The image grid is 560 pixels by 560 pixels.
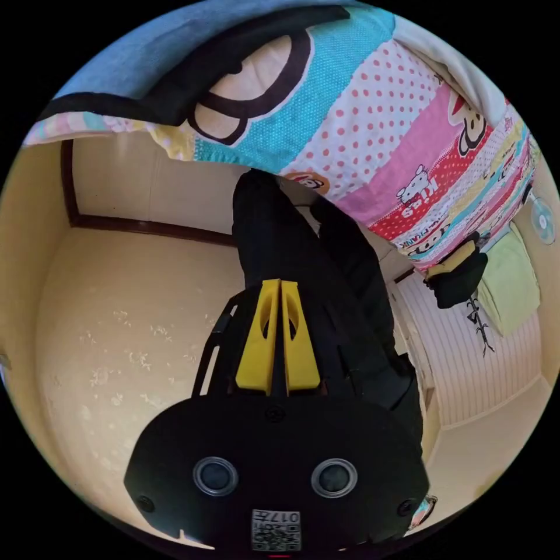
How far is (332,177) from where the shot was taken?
179 mm

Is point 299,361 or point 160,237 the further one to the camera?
point 160,237

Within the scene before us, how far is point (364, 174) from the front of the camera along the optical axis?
17.2cm

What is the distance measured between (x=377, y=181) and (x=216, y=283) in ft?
2.497

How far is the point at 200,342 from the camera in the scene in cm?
59.3

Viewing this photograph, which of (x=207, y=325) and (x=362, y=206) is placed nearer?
(x=362, y=206)

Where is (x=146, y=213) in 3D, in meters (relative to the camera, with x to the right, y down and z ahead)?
(-0.713, -0.382, 0.625)

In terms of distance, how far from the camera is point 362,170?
0.545 ft

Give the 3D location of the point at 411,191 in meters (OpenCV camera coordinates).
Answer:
(0.226, -0.166, 0.205)

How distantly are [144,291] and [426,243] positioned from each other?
1089 millimetres

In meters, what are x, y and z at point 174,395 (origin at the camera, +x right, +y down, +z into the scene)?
(-0.393, 0.394, 0.431)

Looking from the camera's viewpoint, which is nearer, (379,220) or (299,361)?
(299,361)

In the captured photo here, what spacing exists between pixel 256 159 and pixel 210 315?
65.7cm

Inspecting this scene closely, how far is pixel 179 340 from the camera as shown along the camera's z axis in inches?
21.52

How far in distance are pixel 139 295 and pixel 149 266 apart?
6.09 inches

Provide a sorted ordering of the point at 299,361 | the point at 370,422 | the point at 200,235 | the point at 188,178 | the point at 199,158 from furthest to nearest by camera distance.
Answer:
1. the point at 200,235
2. the point at 188,178
3. the point at 199,158
4. the point at 299,361
5. the point at 370,422

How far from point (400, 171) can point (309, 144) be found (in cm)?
15.0

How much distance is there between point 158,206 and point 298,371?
0.953 meters

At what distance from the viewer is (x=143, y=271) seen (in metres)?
0.583

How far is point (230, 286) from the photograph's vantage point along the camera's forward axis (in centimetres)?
80.6

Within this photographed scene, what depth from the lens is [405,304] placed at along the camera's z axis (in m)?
2.261

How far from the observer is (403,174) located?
0.566 feet

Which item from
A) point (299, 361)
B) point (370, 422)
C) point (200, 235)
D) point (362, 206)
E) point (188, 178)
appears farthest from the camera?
point (200, 235)
